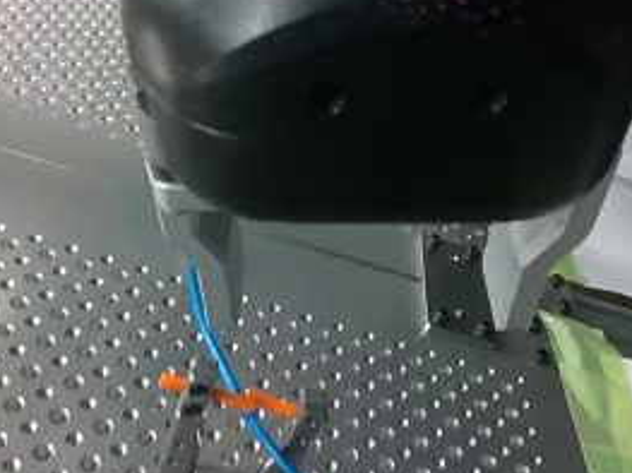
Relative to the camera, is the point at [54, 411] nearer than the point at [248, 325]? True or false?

true

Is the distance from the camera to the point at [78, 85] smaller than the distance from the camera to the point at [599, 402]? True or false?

false

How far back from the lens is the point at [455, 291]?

It's about 495 mm away.

